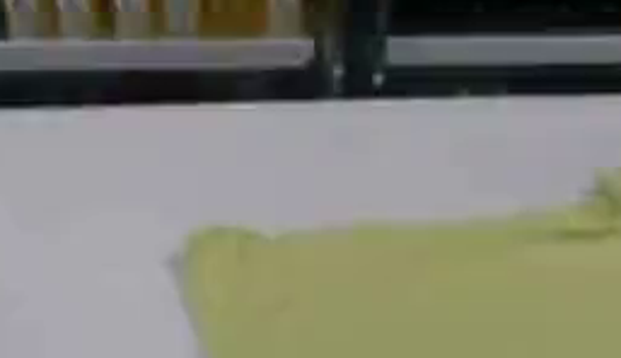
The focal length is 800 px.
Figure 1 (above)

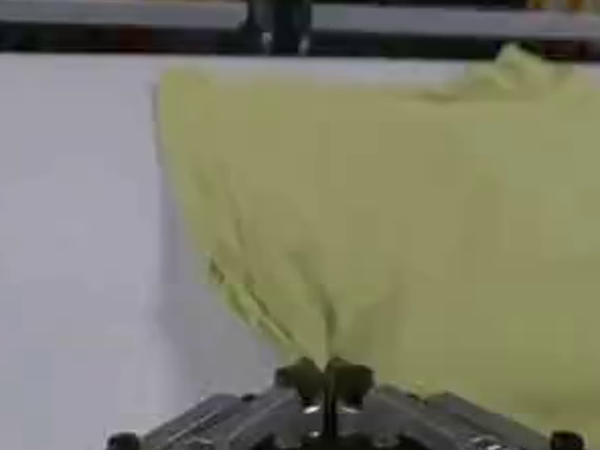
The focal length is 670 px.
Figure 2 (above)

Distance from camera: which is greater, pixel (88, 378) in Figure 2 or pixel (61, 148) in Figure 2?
pixel (61, 148) in Figure 2

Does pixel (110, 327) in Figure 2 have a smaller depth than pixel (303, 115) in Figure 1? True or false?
True

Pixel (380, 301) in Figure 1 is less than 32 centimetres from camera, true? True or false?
False

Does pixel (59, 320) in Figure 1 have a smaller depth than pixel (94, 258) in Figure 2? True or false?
False

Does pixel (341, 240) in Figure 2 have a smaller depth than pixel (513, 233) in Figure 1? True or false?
True

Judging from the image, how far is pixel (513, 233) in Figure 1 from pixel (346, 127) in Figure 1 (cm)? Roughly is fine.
21

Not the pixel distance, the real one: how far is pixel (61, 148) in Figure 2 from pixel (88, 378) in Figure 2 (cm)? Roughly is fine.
21

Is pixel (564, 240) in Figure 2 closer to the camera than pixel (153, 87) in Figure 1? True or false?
True

